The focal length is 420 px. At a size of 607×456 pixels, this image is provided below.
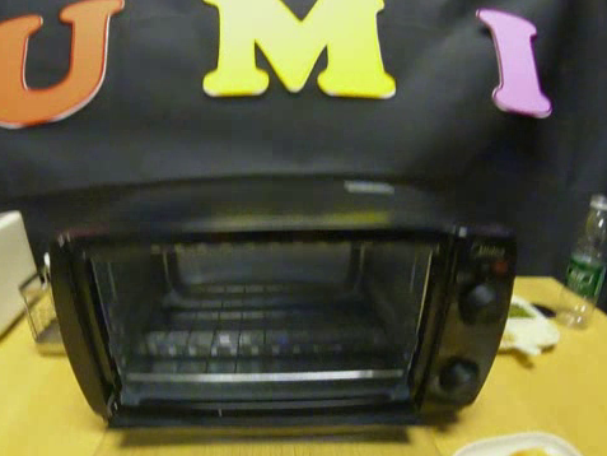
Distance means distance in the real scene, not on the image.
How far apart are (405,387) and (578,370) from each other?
260mm

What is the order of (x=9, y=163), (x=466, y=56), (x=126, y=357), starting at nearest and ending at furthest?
(x=126, y=357), (x=9, y=163), (x=466, y=56)

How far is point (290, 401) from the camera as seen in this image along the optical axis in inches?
11.02

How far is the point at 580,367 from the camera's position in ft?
1.23

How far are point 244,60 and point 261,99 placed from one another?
0.09 m

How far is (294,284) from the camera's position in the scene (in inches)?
17.49

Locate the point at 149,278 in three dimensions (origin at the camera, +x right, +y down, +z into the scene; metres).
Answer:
(-0.150, 0.051, 0.374)

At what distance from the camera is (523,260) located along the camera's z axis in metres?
0.75

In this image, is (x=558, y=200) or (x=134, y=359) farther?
(x=558, y=200)

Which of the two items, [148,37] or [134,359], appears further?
[148,37]

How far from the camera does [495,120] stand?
0.69m

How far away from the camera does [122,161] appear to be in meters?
0.60

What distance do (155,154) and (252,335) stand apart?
39.9 centimetres

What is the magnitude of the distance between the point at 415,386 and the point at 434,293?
0.09 meters

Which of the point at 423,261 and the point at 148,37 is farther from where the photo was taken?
the point at 148,37

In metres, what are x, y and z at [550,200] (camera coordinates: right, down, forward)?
(0.505, -0.096, 0.731)

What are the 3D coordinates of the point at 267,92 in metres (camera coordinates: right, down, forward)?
(-0.052, -0.254, 0.628)

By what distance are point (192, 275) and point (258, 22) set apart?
50.1cm

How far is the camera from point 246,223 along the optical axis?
250mm

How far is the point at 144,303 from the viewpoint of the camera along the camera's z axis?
1.154 feet

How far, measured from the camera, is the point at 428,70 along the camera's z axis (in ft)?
2.17

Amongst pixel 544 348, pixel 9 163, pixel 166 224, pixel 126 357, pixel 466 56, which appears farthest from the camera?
pixel 466 56

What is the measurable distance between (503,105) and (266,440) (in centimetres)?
74.7
